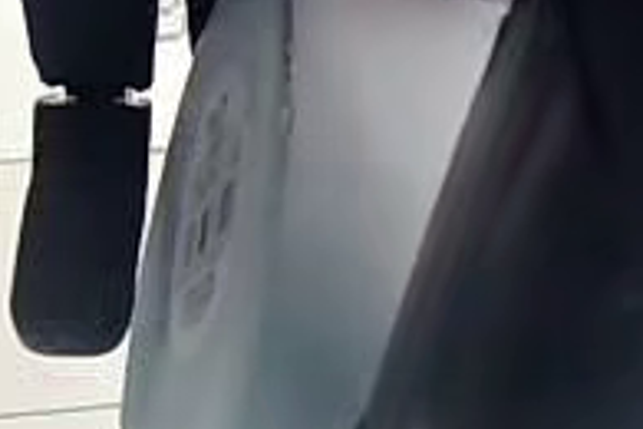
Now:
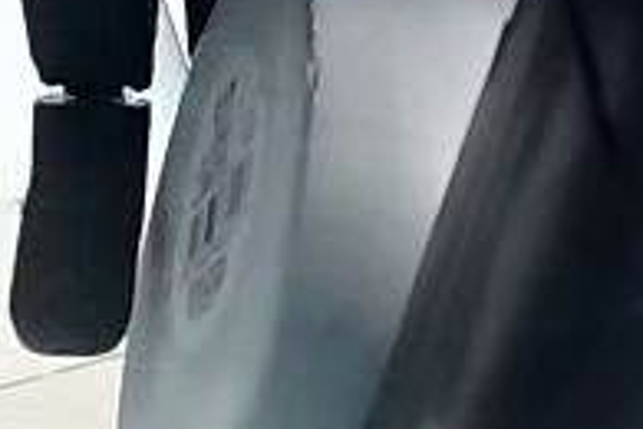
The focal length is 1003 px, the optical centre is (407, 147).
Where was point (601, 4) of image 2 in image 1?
on the gripper
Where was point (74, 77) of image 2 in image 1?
on the gripper
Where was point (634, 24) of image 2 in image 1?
on the gripper
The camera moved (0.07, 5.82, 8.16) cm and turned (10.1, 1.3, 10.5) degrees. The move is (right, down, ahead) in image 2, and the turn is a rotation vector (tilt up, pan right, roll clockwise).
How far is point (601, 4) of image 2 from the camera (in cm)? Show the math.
Match in image 1: it moves with the camera, so can't triangulate
Estimated depth ≈ 6.0 cm
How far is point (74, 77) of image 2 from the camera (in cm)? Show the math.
Match in image 1: it moves with the camera, so can't triangulate
Estimated depth ≈ 15.1 cm
